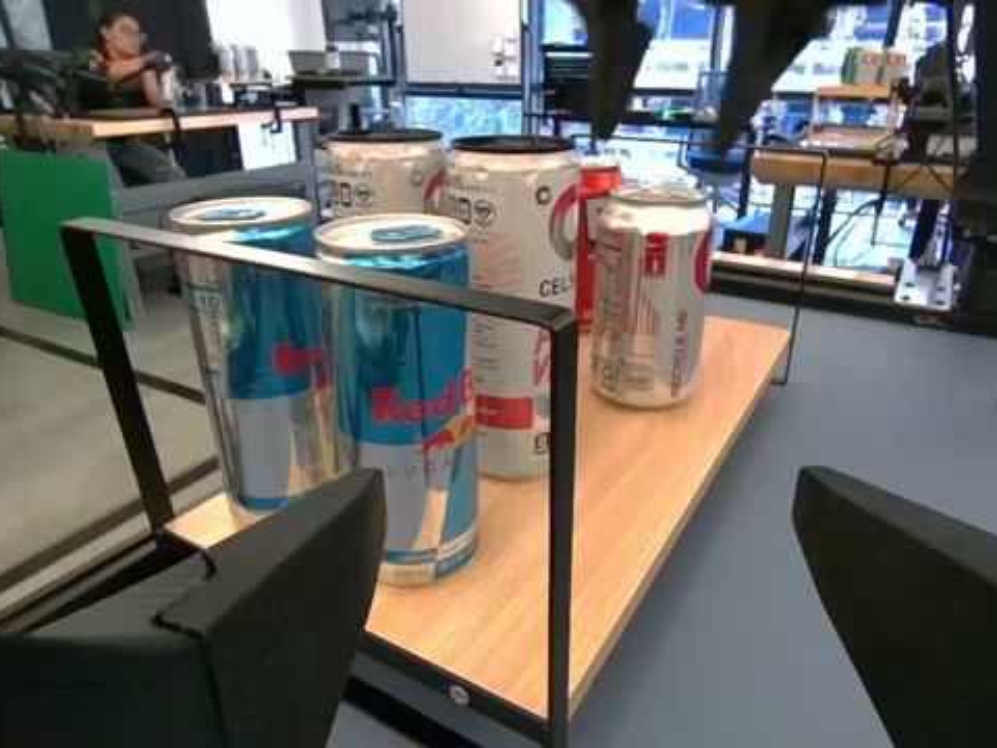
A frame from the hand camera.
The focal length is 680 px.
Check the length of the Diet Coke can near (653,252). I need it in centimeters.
close to 12.6 cm
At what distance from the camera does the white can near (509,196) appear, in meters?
About 0.269 m from the camera.
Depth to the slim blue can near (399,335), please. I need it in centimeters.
About 21.8 cm.
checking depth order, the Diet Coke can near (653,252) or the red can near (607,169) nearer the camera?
Going with the Diet Coke can.
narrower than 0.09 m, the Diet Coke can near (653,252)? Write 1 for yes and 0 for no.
1
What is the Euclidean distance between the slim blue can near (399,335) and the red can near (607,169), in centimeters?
They're about 30.4 cm apart.
